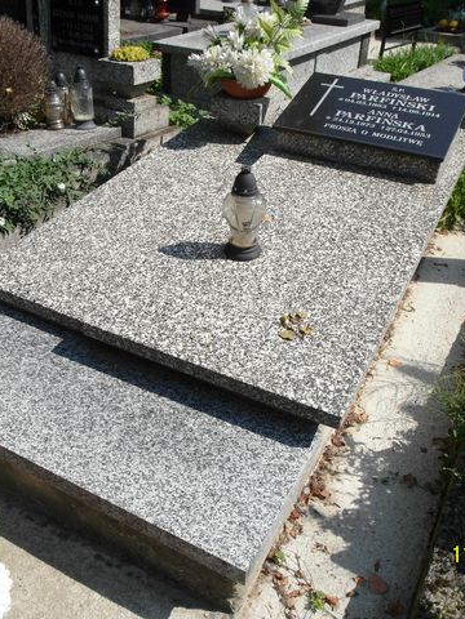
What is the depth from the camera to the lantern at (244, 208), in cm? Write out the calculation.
Edge pixels: (244, 166), (244, 261)
Real size across the line of sight: about 28.0 cm
Apparent size = 261 - 166 = 95 px
Focal length: about 570 px
Depth = focal length * real size / apparent size = 570 * 28.0 / 95 = 168.0 cm
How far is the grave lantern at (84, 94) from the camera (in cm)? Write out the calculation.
Edge pixels: (79, 66), (84, 129)
Real size across the line of sight: about 31.3 cm
Apparent size = sqrt((84 - 79)^2 + (129 - 66)^2) = 63 px
Depth = focal length * real size / apparent size = 570 * 31.3 / 63 = 283.2 cm
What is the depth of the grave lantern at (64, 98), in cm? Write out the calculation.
Edge pixels: (59, 71), (70, 125)
Real size across the line of sight: about 26.7 cm
Apparent size = sqrt((70 - 59)^2 + (125 - 71)^2) = 55 px
Depth = focal length * real size / apparent size = 570 * 26.7 / 55 = 276.7 cm
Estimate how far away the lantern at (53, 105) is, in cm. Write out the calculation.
Edge pixels: (52, 80), (54, 130)
Real size across the line of sight: about 24.9 cm
Apparent size = sqrt((54 - 52)^2 + (130 - 80)^2) = 50 px
Depth = focal length * real size / apparent size = 570 * 24.9 / 50 = 283.9 cm
